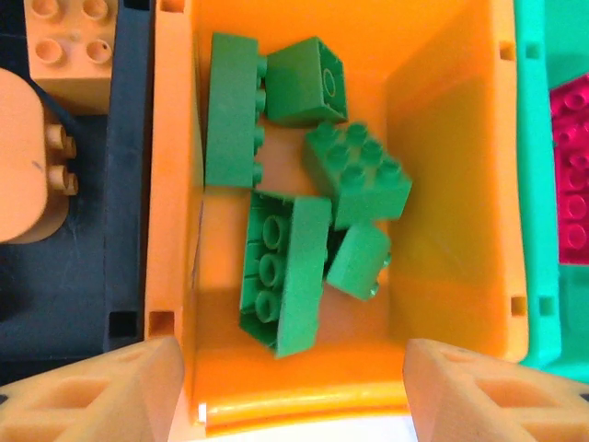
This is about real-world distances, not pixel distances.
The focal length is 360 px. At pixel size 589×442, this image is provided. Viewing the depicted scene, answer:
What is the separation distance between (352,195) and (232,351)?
9.0cm

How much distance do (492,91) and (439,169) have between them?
0.037m

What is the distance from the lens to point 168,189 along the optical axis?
0.096m

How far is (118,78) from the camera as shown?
9.6 cm

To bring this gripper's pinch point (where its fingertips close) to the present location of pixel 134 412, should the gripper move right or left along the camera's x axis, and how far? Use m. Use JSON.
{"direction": "left", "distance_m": 0.030}

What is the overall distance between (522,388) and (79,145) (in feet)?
0.595

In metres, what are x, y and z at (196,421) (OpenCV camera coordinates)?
(-0.032, 0.068, 0.123)

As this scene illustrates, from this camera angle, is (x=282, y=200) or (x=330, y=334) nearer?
(x=282, y=200)

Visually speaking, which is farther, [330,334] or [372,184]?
[330,334]

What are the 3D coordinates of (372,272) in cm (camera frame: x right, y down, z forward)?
(3.7, 2.2, 16.3)

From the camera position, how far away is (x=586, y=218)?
0.609ft

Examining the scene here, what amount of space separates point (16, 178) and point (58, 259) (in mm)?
45

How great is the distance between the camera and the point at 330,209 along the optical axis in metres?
0.142

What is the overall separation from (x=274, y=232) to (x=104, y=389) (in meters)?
0.092

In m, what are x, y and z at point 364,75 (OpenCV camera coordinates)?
(0.040, -0.078, 0.190)

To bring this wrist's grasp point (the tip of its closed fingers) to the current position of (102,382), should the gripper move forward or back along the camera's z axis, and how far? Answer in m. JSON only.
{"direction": "back", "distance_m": 0.024}

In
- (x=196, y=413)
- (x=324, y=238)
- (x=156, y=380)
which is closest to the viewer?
(x=156, y=380)

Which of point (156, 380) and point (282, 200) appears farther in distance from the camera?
point (282, 200)

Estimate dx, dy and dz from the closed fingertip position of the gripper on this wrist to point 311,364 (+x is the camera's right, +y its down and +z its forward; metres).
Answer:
(0.009, 0.027, 0.064)

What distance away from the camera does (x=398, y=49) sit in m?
0.166

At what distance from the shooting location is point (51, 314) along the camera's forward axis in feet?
0.515

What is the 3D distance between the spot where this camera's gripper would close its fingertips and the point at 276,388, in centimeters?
5.2

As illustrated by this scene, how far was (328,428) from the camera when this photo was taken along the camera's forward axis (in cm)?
18.5

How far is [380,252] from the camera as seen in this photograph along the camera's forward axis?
164 mm

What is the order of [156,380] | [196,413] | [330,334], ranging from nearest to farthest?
[156,380] → [196,413] → [330,334]

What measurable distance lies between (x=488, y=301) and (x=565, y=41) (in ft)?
0.412

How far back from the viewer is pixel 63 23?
0.128 meters
